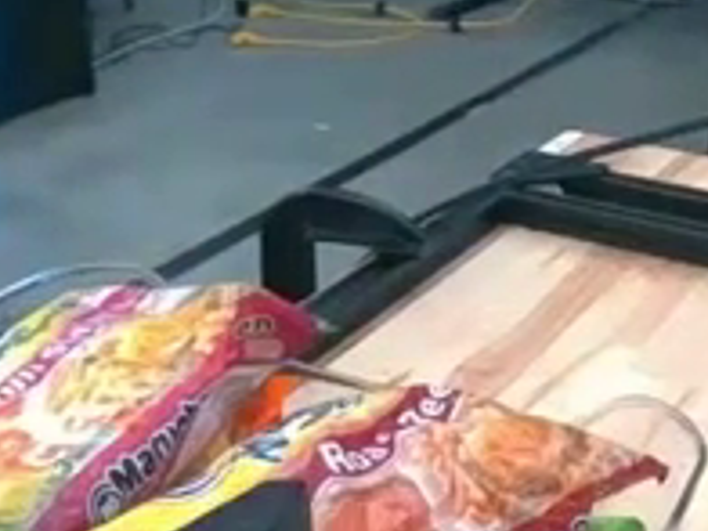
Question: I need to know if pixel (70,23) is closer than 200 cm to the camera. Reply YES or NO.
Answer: NO

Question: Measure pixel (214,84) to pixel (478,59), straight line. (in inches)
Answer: 37.2 in

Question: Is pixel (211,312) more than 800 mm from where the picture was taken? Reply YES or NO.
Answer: NO

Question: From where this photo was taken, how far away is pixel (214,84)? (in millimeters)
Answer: 4090 mm

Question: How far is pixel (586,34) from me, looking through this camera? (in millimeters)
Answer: 4600 mm

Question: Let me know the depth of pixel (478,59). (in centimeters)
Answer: 429.6 cm

